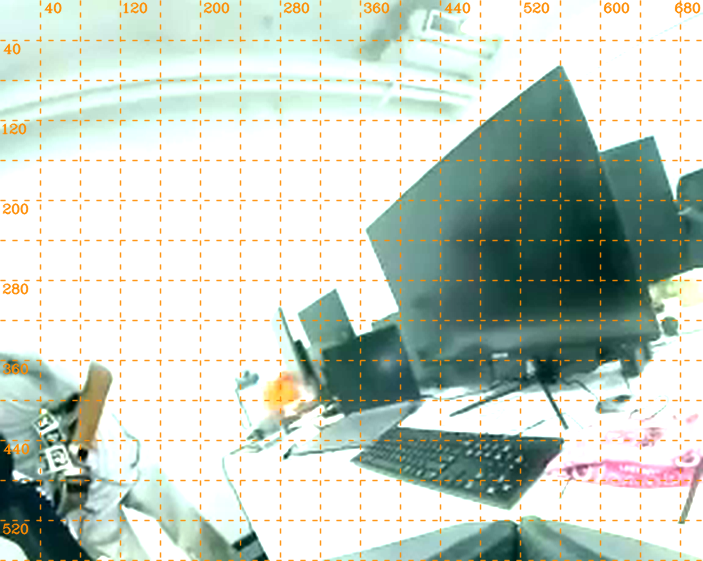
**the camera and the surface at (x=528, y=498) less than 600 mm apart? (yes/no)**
Yes.

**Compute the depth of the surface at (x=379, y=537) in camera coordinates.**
387 mm.

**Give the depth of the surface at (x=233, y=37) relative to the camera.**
3158 mm.

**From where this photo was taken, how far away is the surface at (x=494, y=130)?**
503 mm.

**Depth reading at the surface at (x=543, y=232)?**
466 mm.

